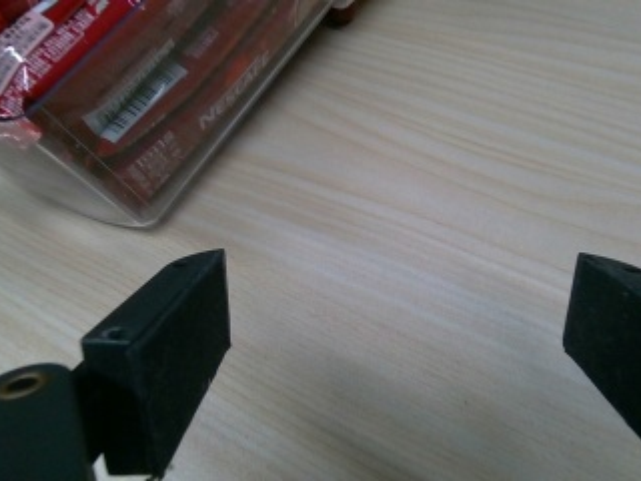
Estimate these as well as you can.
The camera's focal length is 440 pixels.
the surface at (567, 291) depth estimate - 13.4 centimeters
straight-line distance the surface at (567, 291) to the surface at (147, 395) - 12.5 centimeters
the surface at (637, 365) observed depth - 7.1 centimeters
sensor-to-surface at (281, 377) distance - 12.7 centimeters
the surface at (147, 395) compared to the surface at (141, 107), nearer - The surface at (147, 395)
